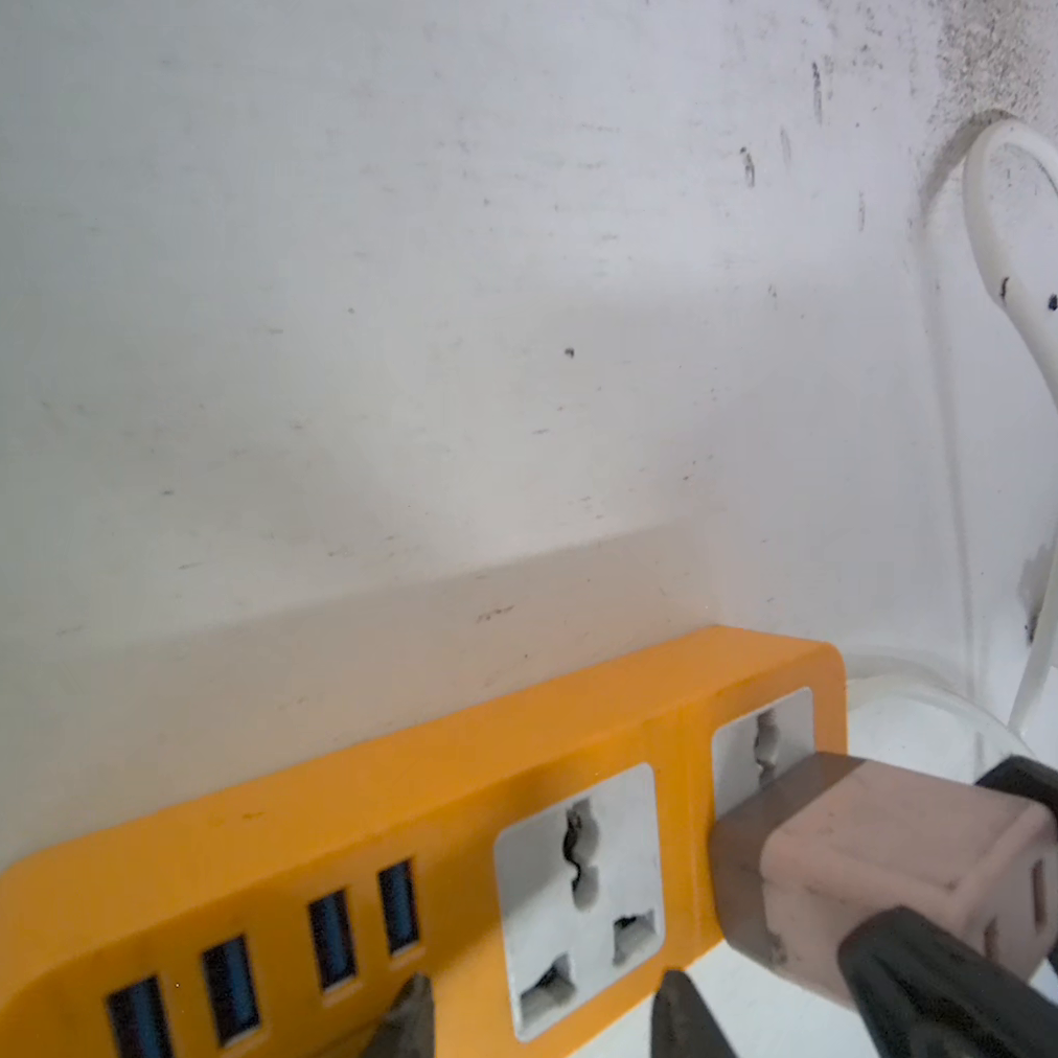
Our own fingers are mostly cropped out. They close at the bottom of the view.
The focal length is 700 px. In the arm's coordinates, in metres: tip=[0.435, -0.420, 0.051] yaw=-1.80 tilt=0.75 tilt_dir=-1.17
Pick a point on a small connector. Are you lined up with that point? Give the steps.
Small connector: pixel (848, 840)
Spot straight below the gripper: (500, 968)
Offset right in the picture ≈ 0.058 m
Offset up in the picture ≈ 0.011 m
Picture right, in the arm's axes = (cos(yaw), sin(yaw)) = (cos(-1.80), sin(-1.80)) = (-0.227, -0.974)
Picture up, in the arm's axes = (-sin(yaw), cos(yaw)) = (0.974, -0.227)
Move = offset right · picture right + offset up · picture up = 0.058 · (-0.227, -0.974) + 0.011 · (0.974, -0.227) = (-0.002, -0.059) m
New position = tip + move = (0.435, -0.420) + (-0.002, -0.059) = (0.433, -0.479) m
Length of the move = √((-0.002)² + (-0.059)²) = 0.059 m
Lined up (within 0.02 m)? 0.059 ≥ 0.02, so no
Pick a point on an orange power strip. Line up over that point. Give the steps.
Orange power strip: pixel (200, 948)
Spot straight below the gripper: (500, 968)
Offset right in the picture ≈ -0.041 m
Offset up in the picture ≈ 0.016 m
Picture right, in the arm's axes = (cos(yaw), sin(yaw)) = (cos(-1.80), sin(-1.80)) = (-0.227, -0.974)
Picture up, in the arm's axes = (-sin(yaw), cos(yaw)) = (0.974, -0.227)
Move = offset right · picture right + offset up · picture up = -0.041 · (-0.227, -0.974) + 0.016 · (0.974, -0.227) = (0.025, 0.036) m
New position = tip + move = (0.435, -0.420) + (0.025, 0.036) = (0.460, -0.384) m
Length of the move = √(0.025² + 0.036²) = 0.044 m
Lined up to begin with (within 0.02 m)? 0.044 ≥ 0.02, so no
